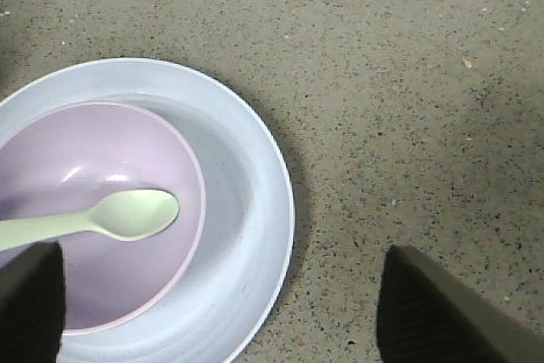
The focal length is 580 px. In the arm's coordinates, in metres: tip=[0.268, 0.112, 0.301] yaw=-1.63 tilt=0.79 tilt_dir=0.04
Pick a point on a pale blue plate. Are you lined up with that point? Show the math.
Pale blue plate: at (244, 171)
Where the gripper would land, going straight down: (256, 356)
Gap right in the picture ≈ -0.007 m
Gap up in the picture ≈ 0.112 m
Picture right, in the arm's axes = (cos(yaw), sin(yaw)) = (cos(-1.63), sin(-1.63)) = (-0.059, -0.998)
Picture up, in the arm's axes = (-sin(yaw), cos(yaw)) = (0.998, -0.059)
Move = gap right * picture right + gap up * picture up = -0.007 * (-0.059, -0.998) + 0.112 * (0.998, -0.059) = (0.112, 0.000) m
New position = tip + move = (0.268, 0.112) + (0.112, 0.000) = (0.380, 0.112) m
Distance to move = sqrt(0.112^2 + 0.000^2) = 0.112 m
Lined up (within 0.02 m)? 0.112 >= 0.02, so no
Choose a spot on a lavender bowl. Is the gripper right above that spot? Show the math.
Lavender bowl: at (64, 162)
Where the gripper would land, going straight down: (256, 356)
Gap right in the picture ≈ -0.121 m
Gap up in the picture ≈ 0.114 m
Picture right, in the arm's axes = (cos(yaw), sin(yaw)) = (cos(-1.63), sin(-1.63)) = (-0.059, -0.998)
Picture up, in the arm's axes = (-sin(yaw), cos(yaw)) = (0.998, -0.059)
Move = gap right * picture right + gap up * picture up = -0.121 * (-0.059, -0.998) + 0.114 * (0.998, -0.059) = (0.121, 0.114) m
New position = tip + move = (0.268, 0.112) + (0.121, 0.114) = (0.389, 0.226) m
Distance to move = sqrt(0.121^2 + 0.114^2) = 0.166 m
Lined up (within 0.02 m)? 0.166 >= 0.02, so no
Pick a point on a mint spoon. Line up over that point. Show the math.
Mint spoon: at (88, 220)
Where the gripper would land, going straight down: (256, 356)
Gap right in the picture ≈ -0.094 m
Gap up in the picture ≈ 0.071 m
Picture right, in the arm's axes = (cos(yaw), sin(yaw)) = (cos(-1.63), sin(-1.63)) = (-0.059, -0.998)
Picture up, in the arm's axes = (-sin(yaw), cos(yaw)) = (0.998, -0.059)
Move = gap right * picture right + gap up * picture up = -0.094 * (-0.059, -0.998) + 0.071 * (0.998, -0.059) = (0.076, 0.090) m
New position = tip + move = (0.268, 0.112) + (0.076, 0.090) = (0.344, 0.202) m
Distance to move = sqrt(0.076^2 + 0.090^2) = 0.118 m
Lined up before moving (within 0.02 m)? 0.118 >= 0.02, so no
